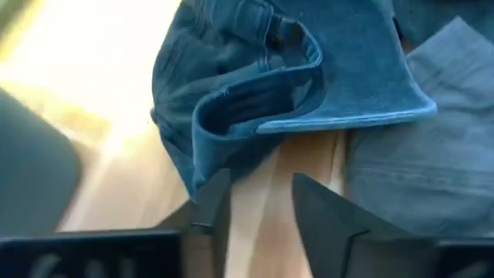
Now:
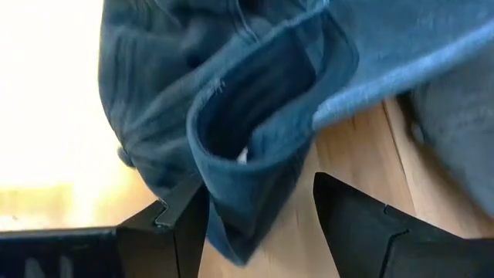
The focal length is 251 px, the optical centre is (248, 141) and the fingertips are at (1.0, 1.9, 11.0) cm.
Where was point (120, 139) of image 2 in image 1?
[154, 102]
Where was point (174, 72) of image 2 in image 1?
[205, 72]
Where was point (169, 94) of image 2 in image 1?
[195, 85]
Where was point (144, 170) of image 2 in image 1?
[162, 128]
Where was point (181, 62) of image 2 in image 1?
[212, 67]
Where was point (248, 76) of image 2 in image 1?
[244, 94]
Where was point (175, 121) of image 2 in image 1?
[193, 104]
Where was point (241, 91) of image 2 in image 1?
[237, 103]
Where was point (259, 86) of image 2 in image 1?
[248, 102]
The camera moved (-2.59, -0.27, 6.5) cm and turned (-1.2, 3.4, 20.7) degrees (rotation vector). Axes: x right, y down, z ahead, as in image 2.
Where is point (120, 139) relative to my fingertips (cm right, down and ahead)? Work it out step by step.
Same point in image 1: (154, 102)
Lens distortion: small
With the camera's turn undone = (154, 102) rotated by (1.2, -3.4, -20.7) degrees = (128, 135)
Disparity in x = 128 - 120 = 8 px, too small to triangulate
Depth by eye ≈ 14.5 cm
Right of the camera = (x - centre x) × depth / focal length = (120 - 248) × 14.5 / 251 = -7.4 cm
Down from the camera = (y - centre y) × depth / focal length = (139 - 141) × 14.5 / 251 = -0.1 cm
From the fingertips = (right, down, depth) - fingertips = (-7.4, -0.1, 14.5) - (1.0, 1.9, 11.0) = (-8.4, -2.0, 3.5) cm
Between the fingers? no
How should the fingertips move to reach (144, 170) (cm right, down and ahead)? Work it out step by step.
Same point in image 1: (162, 128)
Lens distortion: small
With the camera's turn undone = (162, 128) rotated by (1.2, -3.4, -20.7) degrees = (145, 157)
Disparity in y = 157 - 170 = -13 px
Pixels from centre = 157 - 141 = 16 px
Depth = (focal length × move down - pixels from centre × move ahead) / disparity = (251 × (-0.27) - 16 × 6.5) / (-13) = (-67.77 - 104) / (-13) = -171.77 / (-13) = 13.2 cm
Right of the camera = (x - centre x) × depth / focal length = (144 - 248) × 13.2 / 251 = -5.5 cm
Down from the camera = (y - centre y) × depth / focal length = (170 - 141) × 13.2 / 251 = 1.5 cm
From the fingertips = (right, down, depth) - fingertips = (-5.5, 1.5, 13.2) - (1.0, 1.9, 11.0) = (-6.5, -0.4, 2.2) cm
Between the fingers? no
